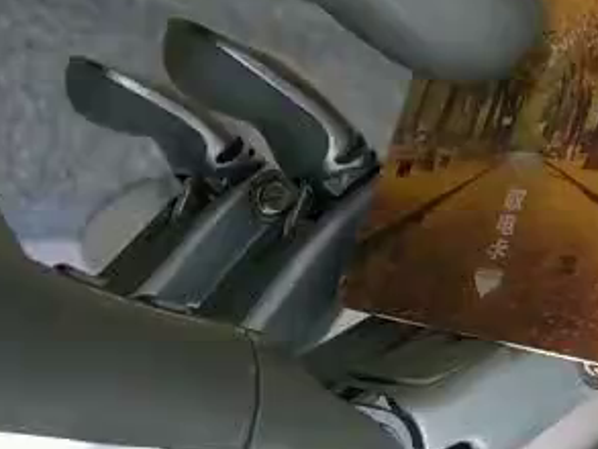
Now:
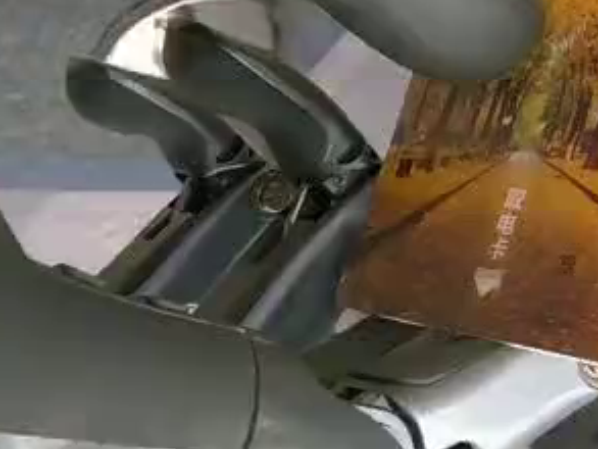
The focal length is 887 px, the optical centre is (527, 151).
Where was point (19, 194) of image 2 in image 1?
hidden
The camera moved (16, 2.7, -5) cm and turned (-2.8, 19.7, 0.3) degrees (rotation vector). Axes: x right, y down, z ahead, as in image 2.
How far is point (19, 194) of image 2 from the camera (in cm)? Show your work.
Same point in image 1: hidden, so can't triangulate
Estimated depth ≈ 179.2 cm
